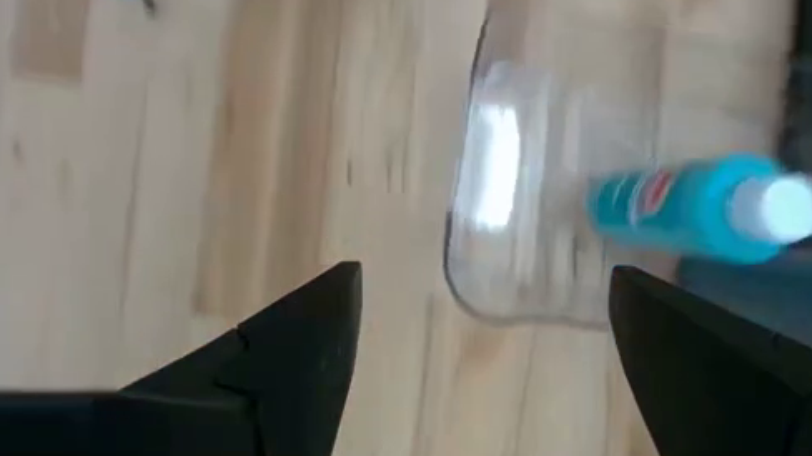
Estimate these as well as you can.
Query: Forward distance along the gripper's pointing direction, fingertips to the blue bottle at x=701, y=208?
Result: ~131 millimeters
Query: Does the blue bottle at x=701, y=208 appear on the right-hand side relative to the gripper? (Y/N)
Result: Y
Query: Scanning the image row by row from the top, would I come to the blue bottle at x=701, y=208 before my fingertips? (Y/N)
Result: Y
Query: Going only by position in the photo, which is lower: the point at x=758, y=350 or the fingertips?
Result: the point at x=758, y=350
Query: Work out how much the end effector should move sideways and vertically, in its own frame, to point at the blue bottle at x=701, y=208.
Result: right 110 millimeters, down 36 millimeters
